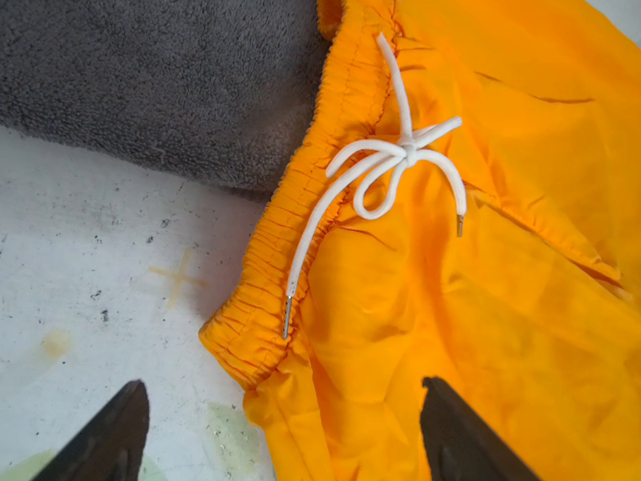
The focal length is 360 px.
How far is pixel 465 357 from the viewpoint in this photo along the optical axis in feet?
0.786

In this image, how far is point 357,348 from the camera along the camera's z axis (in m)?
0.178

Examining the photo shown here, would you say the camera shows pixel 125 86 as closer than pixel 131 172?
Yes

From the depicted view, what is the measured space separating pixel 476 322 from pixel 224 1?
234 millimetres

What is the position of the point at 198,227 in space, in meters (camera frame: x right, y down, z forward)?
(-0.071, -0.008, 0.201)

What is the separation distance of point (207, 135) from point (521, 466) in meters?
0.161

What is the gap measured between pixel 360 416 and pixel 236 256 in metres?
0.101

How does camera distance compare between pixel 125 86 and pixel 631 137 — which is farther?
pixel 631 137

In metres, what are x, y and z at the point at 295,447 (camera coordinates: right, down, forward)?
(-0.013, 0.089, 0.176)

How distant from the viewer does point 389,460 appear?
0.198m

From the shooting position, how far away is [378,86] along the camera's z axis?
0.631 ft

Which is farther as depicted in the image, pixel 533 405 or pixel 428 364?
pixel 533 405

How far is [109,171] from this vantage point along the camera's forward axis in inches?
7.09

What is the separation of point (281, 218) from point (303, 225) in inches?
0.42

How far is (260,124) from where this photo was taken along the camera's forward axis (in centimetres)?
18.6

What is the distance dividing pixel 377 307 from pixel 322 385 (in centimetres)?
4.4

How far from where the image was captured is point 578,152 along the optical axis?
33.0cm

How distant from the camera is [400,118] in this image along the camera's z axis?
0.619 feet

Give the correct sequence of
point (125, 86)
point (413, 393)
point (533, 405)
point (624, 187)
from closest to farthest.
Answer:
point (125, 86) < point (413, 393) < point (533, 405) < point (624, 187)

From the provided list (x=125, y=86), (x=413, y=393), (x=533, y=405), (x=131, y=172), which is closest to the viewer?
(x=125, y=86)

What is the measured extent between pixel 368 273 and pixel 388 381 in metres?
0.051

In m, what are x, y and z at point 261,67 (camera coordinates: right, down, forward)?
(-0.034, -0.091, 0.190)

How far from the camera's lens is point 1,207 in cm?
15.8
